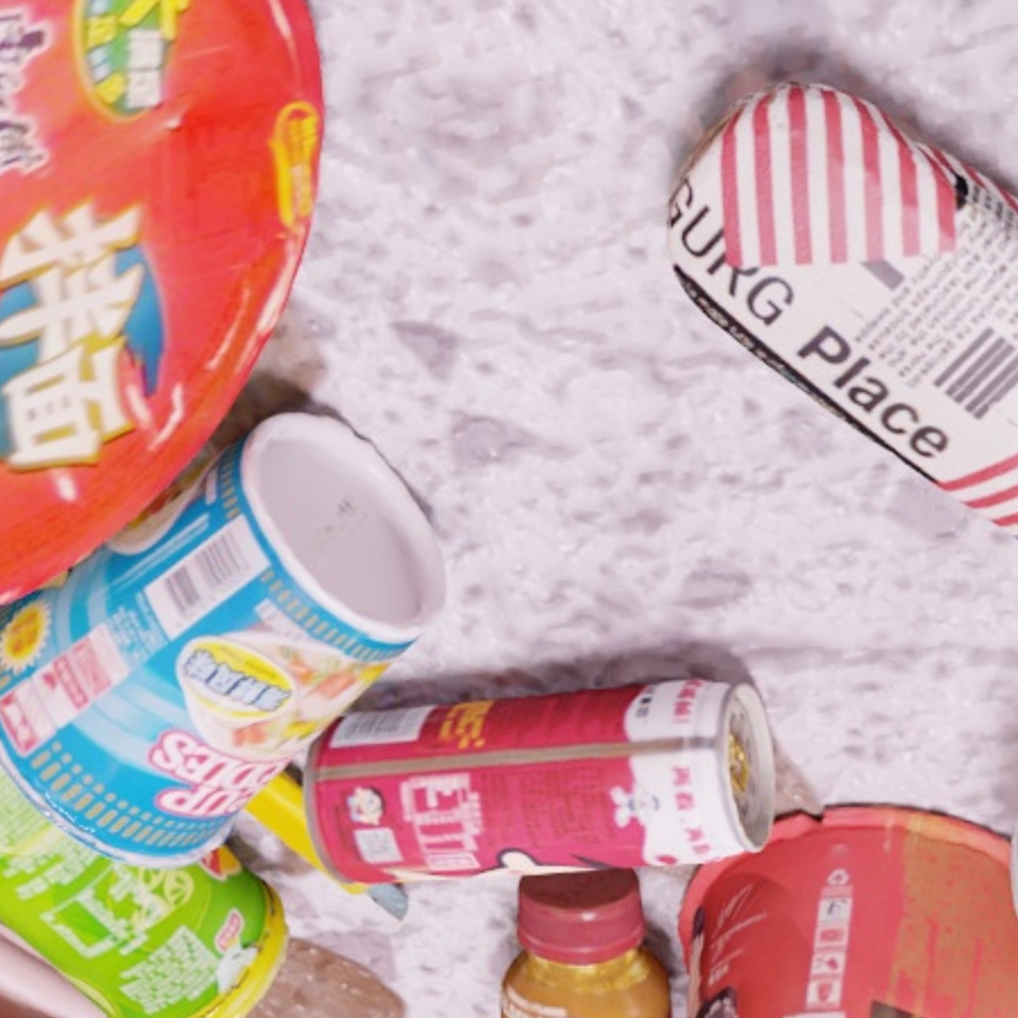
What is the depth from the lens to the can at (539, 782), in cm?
61.9
